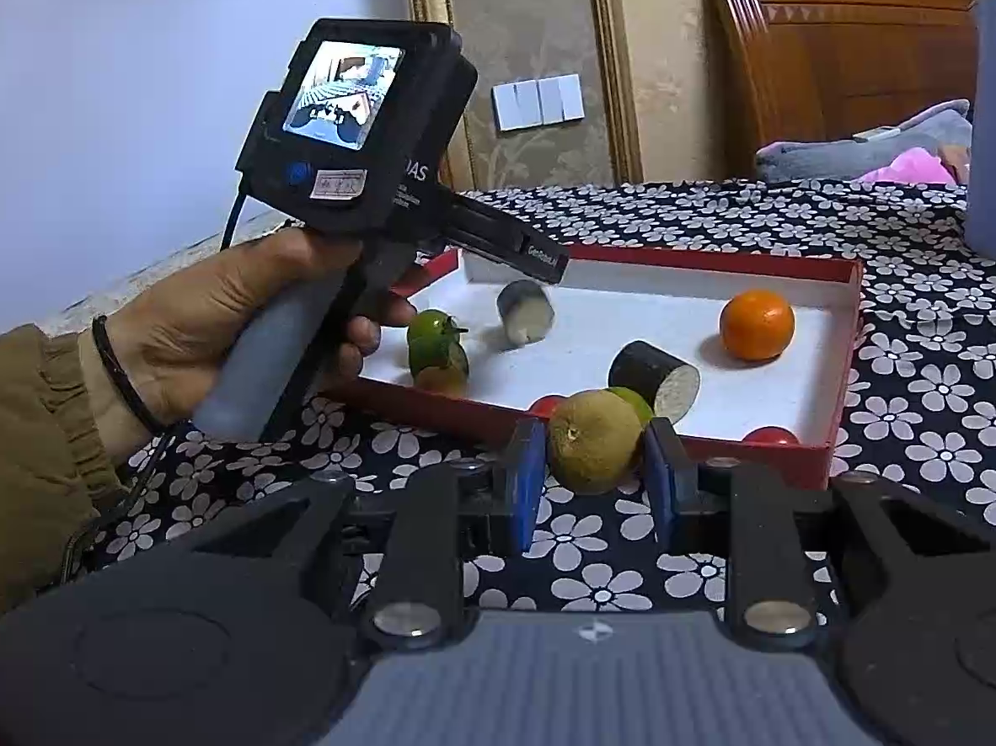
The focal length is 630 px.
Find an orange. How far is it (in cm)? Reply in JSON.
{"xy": [756, 325], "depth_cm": 33.8}
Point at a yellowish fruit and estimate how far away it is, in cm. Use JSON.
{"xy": [594, 450], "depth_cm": 13.0}
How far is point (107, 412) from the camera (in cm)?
20.4
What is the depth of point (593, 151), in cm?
124.7
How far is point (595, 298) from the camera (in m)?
0.454
